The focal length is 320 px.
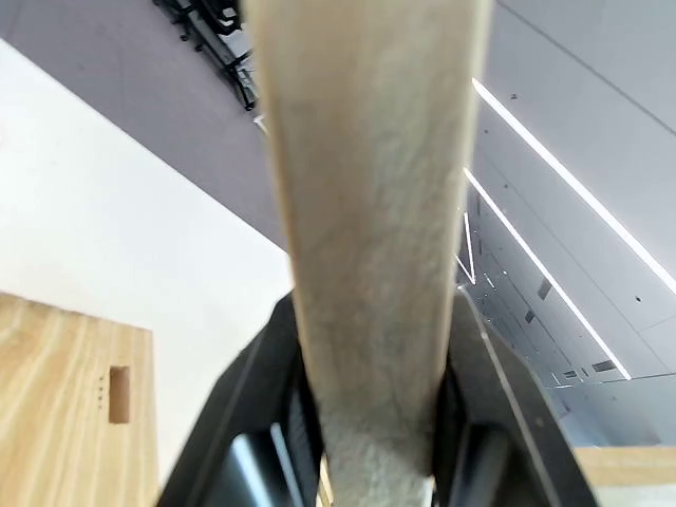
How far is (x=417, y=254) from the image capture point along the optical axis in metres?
0.05

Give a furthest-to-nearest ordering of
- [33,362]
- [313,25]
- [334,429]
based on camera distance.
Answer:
[33,362]
[334,429]
[313,25]

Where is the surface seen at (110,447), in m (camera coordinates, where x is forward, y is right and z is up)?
(0.209, -0.155, -0.117)

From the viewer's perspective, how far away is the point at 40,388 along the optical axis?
0.19m

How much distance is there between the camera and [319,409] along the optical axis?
6.2cm

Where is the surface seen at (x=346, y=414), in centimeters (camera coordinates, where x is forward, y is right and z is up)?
(6.2, 0.0, -2.8)

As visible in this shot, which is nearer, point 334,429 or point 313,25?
point 313,25

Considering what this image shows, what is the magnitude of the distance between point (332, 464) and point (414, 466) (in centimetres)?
1.7

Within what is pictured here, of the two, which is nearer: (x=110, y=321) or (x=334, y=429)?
(x=334, y=429)

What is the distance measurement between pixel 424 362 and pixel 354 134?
39mm

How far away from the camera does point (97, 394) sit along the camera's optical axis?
0.715 feet

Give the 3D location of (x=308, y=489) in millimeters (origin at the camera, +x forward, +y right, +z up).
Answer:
(62, -7, -42)

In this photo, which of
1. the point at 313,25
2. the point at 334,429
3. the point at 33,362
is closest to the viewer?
the point at 313,25

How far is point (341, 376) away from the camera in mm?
58

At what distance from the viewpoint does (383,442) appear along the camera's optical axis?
0.210 ft

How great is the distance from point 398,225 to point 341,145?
0.01 m

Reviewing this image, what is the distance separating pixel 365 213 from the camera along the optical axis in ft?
0.16

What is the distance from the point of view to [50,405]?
0.19m

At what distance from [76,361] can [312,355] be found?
0.24 metres

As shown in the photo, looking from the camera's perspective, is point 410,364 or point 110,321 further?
point 110,321

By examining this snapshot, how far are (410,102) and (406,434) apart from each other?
0.192ft

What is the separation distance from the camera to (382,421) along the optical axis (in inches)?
2.43
